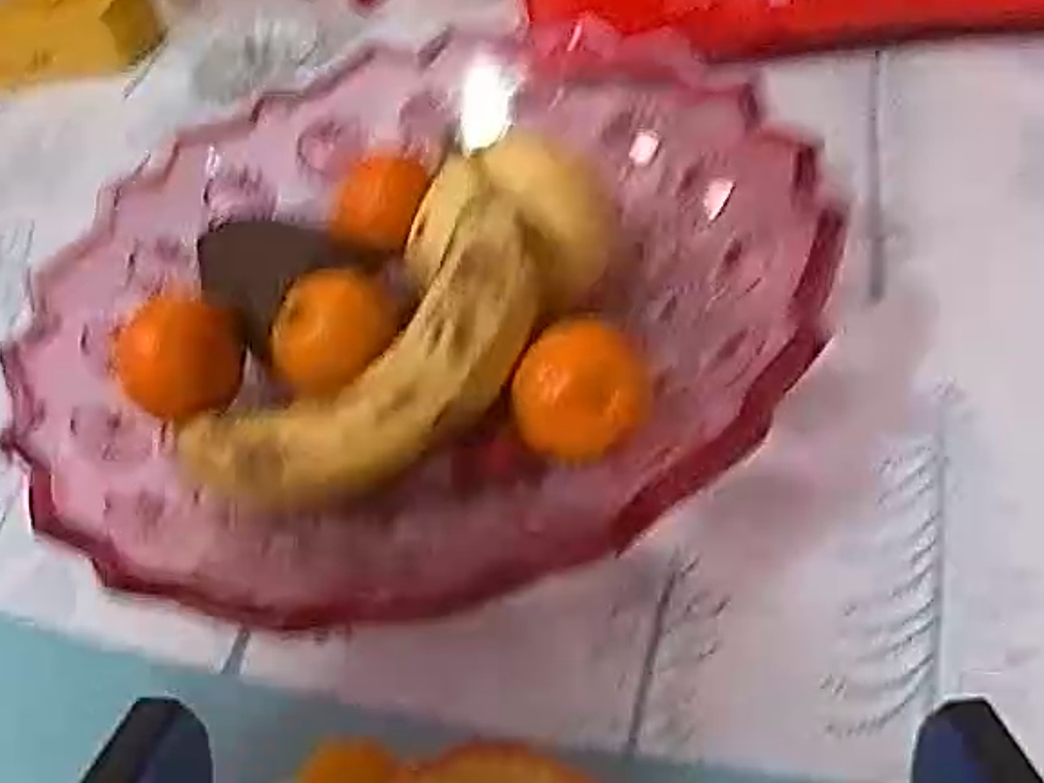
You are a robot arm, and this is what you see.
Looking at the round orange at pixel (580, 381), how wide is it? 1.7 in
How far is the banana at pixel (309, 454) from where the picture was taken? 12.4 in
